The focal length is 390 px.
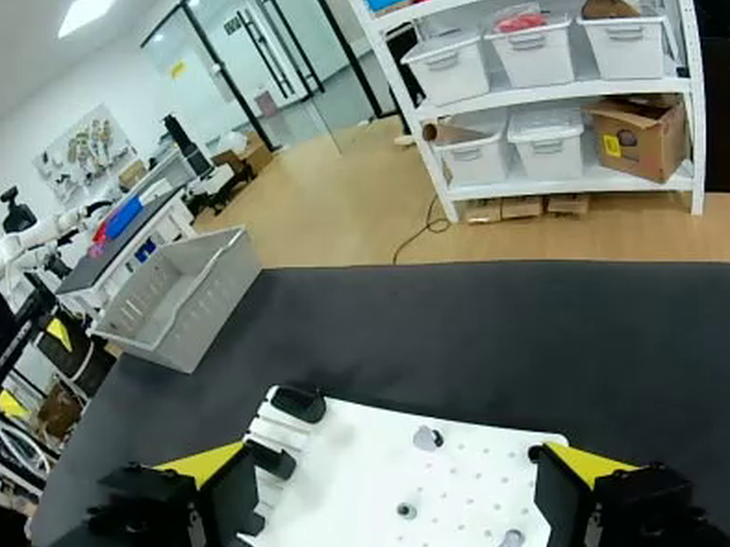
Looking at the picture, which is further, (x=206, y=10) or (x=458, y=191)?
(x=206, y=10)

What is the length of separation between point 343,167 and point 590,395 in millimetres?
2971

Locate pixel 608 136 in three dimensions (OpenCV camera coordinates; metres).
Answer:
(0.916, -0.560, 1.238)

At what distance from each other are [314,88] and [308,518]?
379.9 cm

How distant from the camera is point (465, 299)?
0.378 meters

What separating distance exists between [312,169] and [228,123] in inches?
75.23

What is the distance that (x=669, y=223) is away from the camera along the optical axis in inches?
47.82

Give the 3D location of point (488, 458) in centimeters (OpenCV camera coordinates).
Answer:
(8.5, 13.0, 24.4)

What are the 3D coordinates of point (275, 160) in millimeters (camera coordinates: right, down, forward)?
(-1026, -1282, 4235)

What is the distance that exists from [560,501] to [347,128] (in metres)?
4.031

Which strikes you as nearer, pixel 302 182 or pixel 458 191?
pixel 458 191

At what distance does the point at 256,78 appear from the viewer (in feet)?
12.764

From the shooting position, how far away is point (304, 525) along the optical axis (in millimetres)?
264

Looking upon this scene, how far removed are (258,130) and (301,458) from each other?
4.576m

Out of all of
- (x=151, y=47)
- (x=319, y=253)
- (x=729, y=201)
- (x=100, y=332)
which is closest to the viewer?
(x=100, y=332)

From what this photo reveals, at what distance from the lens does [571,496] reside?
0.077 metres

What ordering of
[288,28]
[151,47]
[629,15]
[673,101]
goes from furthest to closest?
[151,47] > [288,28] > [673,101] > [629,15]

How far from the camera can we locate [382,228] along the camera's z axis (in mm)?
2091

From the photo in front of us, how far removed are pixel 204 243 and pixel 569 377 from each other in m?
0.636

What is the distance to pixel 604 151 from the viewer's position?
4.283 feet

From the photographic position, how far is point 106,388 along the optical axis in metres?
0.624

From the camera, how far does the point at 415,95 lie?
1.541 metres

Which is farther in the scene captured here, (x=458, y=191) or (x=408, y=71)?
(x=458, y=191)
